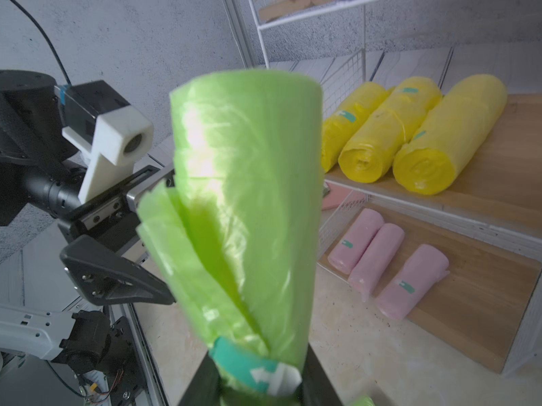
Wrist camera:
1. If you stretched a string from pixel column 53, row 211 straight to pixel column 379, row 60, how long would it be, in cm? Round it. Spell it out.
sixty centimetres
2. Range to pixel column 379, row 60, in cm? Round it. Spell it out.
fifty-one centimetres
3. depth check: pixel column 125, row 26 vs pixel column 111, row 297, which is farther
pixel column 125, row 26
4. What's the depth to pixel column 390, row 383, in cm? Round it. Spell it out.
thirty-three centimetres
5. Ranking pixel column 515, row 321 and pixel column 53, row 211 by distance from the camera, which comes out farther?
pixel column 515, row 321
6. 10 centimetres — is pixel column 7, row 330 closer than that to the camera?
no
